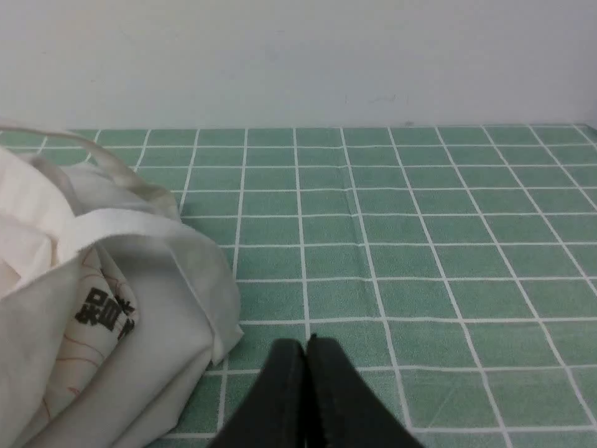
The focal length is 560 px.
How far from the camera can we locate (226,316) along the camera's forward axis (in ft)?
1.004

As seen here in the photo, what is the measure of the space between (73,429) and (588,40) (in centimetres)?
57.4

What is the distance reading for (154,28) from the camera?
53.1 centimetres

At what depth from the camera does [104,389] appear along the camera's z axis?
0.260m

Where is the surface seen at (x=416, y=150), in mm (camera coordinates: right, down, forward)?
(117, -73, 563)

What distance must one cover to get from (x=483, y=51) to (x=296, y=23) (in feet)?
0.621

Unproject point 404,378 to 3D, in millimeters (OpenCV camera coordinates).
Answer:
(63, 92, 337)

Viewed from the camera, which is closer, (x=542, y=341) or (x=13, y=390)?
(x=13, y=390)

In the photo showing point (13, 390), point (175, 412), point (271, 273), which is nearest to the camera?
point (13, 390)

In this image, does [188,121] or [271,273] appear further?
[188,121]

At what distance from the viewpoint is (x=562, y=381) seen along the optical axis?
338mm

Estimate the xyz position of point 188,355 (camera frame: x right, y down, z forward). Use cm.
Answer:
(-5.8, 6.9, 29.5)

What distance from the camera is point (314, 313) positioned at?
1.242 ft

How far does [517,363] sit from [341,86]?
34.0 centimetres

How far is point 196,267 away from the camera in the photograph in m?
0.268

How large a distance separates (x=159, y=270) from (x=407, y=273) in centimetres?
18.6

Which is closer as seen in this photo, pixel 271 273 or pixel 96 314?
pixel 96 314

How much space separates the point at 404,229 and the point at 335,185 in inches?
3.31

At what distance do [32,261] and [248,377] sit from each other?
148 mm

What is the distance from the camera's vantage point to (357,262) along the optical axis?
0.424 metres

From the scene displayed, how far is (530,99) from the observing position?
1.992 ft

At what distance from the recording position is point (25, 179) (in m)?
0.258

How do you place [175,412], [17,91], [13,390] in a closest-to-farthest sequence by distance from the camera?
1. [13,390]
2. [175,412]
3. [17,91]
